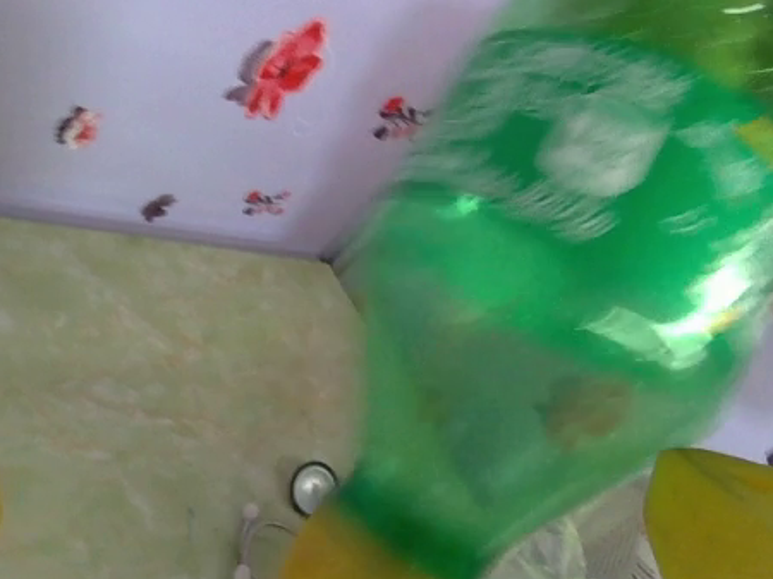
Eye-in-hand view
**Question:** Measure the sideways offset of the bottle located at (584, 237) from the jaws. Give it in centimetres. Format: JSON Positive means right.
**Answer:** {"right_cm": 3.6}

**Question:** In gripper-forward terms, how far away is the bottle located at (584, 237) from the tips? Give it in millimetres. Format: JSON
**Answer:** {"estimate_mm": 11}

